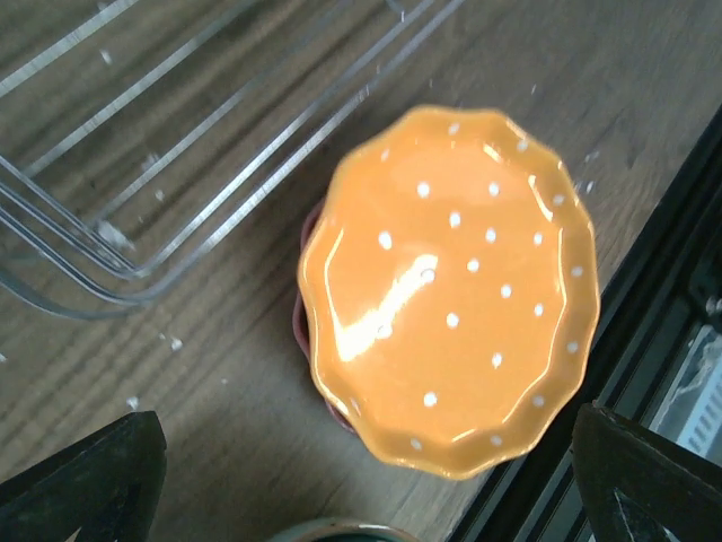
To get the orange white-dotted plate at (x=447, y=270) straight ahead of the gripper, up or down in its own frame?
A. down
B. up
A. down
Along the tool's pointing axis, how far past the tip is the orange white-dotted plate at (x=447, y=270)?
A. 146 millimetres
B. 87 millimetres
A. 146 millimetres
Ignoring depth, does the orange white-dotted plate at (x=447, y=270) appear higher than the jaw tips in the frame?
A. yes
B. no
A. yes
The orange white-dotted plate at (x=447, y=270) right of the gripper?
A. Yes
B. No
A. Yes
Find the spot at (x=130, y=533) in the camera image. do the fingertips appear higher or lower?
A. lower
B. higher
B. higher
